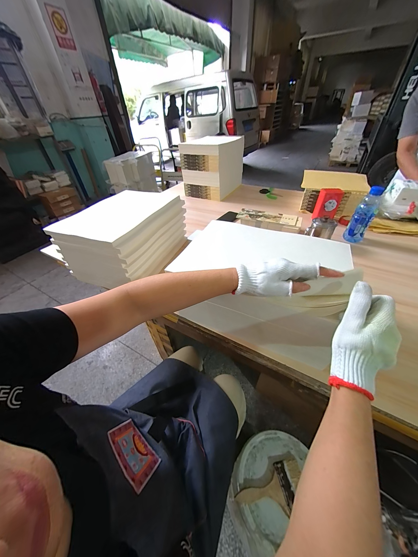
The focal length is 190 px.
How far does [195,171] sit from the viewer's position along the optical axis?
3.670ft

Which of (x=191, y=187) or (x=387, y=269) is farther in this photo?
(x=191, y=187)

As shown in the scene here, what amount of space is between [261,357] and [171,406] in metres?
0.290

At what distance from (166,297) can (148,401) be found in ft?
1.177

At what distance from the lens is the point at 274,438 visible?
60.9 centimetres

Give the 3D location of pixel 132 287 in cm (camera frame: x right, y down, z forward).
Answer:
(-13.6, 1.6, 33.6)

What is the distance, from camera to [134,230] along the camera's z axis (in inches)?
21.47

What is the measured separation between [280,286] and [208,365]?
3.689ft

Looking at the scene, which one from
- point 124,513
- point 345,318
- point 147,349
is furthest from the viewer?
point 147,349

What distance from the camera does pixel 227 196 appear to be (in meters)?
1.221

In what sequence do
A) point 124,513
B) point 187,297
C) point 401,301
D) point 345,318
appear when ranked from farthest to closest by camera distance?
point 401,301, point 187,297, point 345,318, point 124,513

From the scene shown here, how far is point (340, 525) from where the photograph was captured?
18.9cm

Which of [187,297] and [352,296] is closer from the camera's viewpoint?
[352,296]

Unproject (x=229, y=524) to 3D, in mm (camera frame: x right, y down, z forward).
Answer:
(83, 999, 767)

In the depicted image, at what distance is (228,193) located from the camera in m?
1.275

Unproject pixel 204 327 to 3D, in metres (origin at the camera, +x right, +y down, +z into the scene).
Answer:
(-0.012, 0.135, 0.520)

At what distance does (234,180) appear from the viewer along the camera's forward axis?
127.8cm

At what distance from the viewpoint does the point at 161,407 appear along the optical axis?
51.4cm

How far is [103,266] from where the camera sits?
0.568 m

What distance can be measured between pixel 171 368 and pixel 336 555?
1.554 ft

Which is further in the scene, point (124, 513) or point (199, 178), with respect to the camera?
point (199, 178)

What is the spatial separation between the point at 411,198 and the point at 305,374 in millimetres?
978

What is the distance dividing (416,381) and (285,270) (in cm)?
39.7
